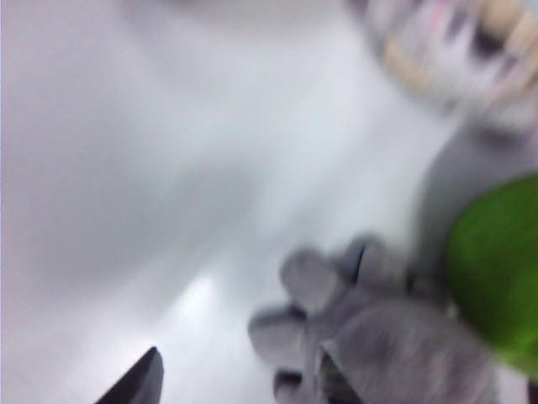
| the green apple @ column 492, row 252 side-to-side offset | 84 millimetres to the right |
| distance from camera to the green apple @ column 492, row 252 | 133 millimetres |
